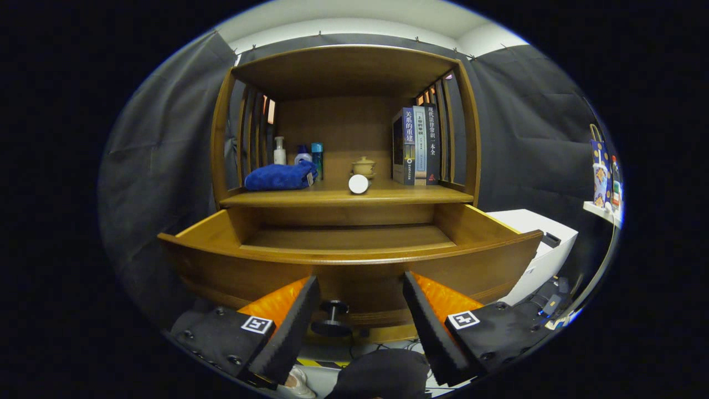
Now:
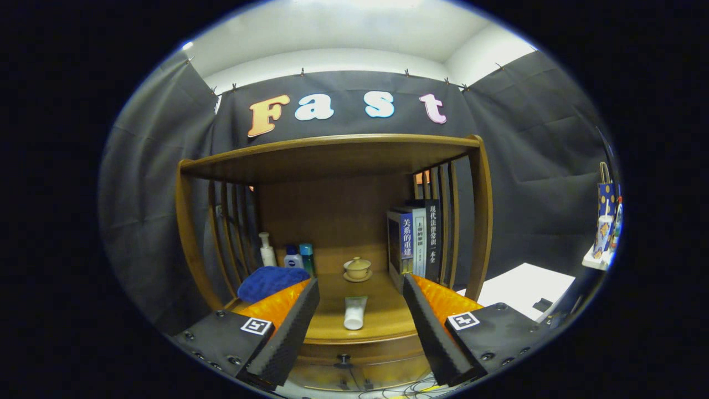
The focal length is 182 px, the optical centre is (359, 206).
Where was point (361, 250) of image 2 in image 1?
[368, 154]
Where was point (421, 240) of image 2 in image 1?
[421, 131]
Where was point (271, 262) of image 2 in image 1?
[281, 162]
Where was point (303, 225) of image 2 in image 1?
[316, 132]
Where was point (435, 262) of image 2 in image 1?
[435, 155]
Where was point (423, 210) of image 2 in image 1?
[422, 108]
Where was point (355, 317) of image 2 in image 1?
[359, 179]
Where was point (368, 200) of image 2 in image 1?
[376, 113]
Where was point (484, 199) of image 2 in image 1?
[467, 92]
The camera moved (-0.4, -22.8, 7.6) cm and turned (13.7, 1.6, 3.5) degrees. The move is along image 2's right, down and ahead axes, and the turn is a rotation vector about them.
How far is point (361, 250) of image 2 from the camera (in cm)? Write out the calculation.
In image 1: (368, 154)
Lens distortion: too large to triangulate
Depth by eye ~ 61.0 cm
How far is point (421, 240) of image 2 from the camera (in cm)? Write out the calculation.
In image 1: (421, 131)
Lens distortion: too large to triangulate
Depth by eye ~ 41.2 cm
